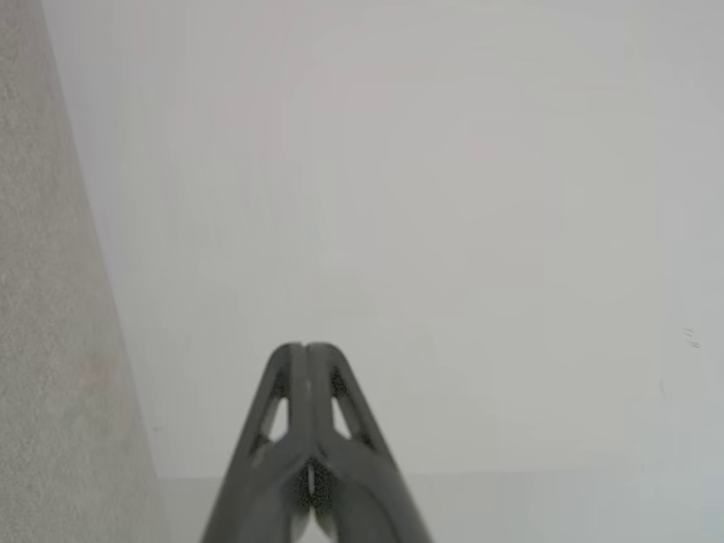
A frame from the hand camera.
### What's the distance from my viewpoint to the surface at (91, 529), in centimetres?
35.8

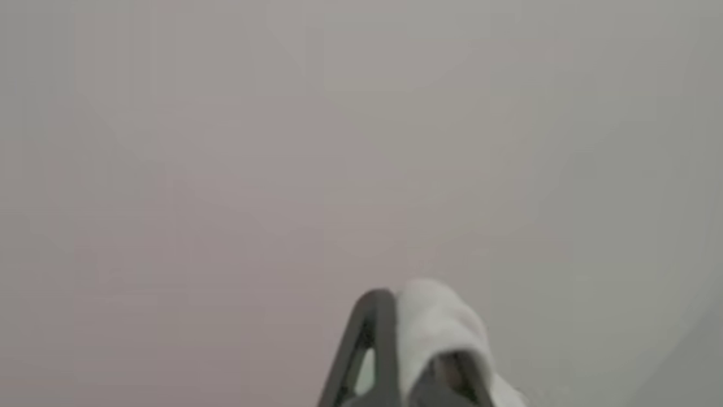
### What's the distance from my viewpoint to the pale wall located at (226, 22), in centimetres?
31.3

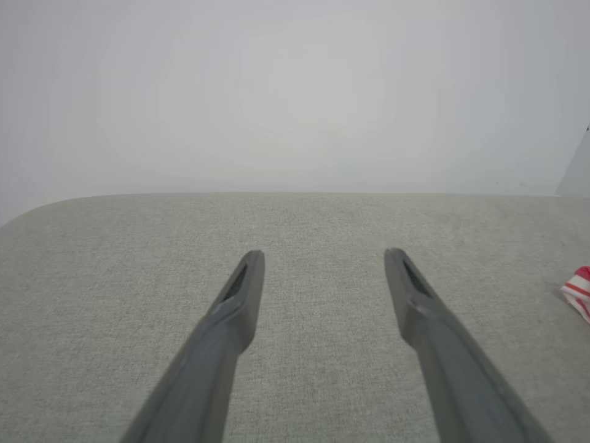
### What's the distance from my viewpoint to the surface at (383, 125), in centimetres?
55.7

